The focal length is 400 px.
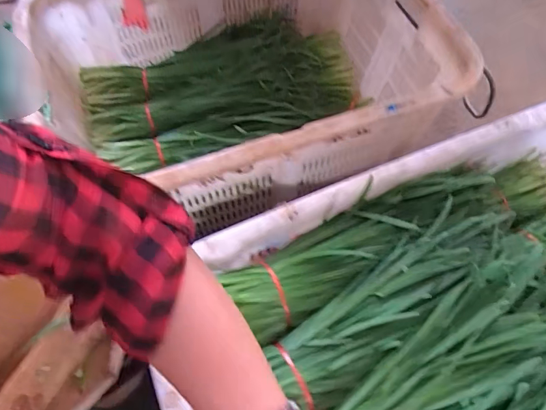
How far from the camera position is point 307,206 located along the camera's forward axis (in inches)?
19.17

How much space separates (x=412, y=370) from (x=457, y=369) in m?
0.046

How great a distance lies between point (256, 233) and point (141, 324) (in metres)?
0.257

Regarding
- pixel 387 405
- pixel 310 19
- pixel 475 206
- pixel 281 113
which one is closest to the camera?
pixel 387 405

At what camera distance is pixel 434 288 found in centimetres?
47.9

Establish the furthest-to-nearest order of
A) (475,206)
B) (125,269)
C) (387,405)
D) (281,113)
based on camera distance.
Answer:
(281,113), (475,206), (387,405), (125,269)

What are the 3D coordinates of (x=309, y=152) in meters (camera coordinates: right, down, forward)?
(0.053, -0.078, 0.582)

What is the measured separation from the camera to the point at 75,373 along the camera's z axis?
16.52 inches

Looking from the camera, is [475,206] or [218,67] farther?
[218,67]

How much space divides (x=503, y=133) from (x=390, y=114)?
15.3 cm

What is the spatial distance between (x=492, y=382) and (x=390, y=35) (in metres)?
0.635

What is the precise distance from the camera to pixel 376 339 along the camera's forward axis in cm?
44.8

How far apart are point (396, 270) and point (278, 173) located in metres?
0.238

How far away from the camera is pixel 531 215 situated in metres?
0.622

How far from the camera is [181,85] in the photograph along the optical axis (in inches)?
32.67

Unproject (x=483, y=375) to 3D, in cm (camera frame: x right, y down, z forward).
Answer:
(21.8, 17.6, 42.6)

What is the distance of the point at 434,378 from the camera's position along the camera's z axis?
0.423 meters

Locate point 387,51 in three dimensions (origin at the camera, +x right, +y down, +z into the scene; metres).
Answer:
(0.237, -0.318, 0.809)

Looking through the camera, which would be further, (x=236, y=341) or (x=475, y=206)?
(x=475, y=206)

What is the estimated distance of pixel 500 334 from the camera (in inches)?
17.29

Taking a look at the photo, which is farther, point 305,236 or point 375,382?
point 305,236

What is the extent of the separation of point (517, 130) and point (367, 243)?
0.264 metres

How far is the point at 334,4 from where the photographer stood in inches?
34.92
